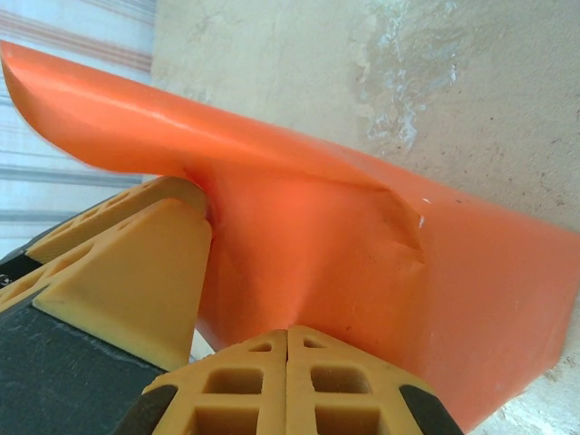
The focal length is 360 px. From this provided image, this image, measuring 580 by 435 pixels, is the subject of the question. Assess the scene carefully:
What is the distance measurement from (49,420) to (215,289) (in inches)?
2.20

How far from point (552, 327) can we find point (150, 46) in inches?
28.71

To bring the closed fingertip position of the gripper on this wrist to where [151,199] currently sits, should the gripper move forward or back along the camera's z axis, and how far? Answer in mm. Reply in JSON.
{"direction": "forward", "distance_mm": 34}

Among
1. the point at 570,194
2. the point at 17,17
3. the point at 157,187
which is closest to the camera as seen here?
the point at 157,187

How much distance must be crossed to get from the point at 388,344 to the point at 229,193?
0.058 m

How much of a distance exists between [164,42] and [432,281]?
63.7 centimetres

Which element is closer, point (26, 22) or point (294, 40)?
point (294, 40)

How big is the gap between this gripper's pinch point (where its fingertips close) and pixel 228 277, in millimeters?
31

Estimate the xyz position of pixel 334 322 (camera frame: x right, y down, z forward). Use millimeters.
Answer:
(12, 27, 89)

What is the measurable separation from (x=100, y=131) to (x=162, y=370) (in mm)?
63

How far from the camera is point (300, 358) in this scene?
74 millimetres

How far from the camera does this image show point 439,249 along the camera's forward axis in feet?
0.282

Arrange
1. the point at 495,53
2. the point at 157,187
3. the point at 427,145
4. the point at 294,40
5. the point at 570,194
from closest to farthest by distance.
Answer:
1. the point at 157,187
2. the point at 570,194
3. the point at 495,53
4. the point at 427,145
5. the point at 294,40

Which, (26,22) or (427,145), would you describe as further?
(26,22)

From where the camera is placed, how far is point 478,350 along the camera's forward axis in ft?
0.372

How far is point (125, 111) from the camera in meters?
0.088

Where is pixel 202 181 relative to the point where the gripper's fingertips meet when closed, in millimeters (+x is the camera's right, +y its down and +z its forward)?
(-27, -44, 18)

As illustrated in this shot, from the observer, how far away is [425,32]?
23.4cm

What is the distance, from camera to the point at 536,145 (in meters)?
0.185

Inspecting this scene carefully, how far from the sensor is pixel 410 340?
87mm

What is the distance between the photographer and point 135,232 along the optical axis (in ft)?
0.281

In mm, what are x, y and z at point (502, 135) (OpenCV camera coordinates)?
(120, -45, 198)

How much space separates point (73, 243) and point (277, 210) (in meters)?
0.082

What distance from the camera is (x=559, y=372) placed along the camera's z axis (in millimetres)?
177

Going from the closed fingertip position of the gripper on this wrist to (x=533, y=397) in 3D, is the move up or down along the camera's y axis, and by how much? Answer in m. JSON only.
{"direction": "down", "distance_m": 0.061}

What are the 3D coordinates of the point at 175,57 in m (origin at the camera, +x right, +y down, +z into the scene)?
(-0.175, -0.246, 0.553)
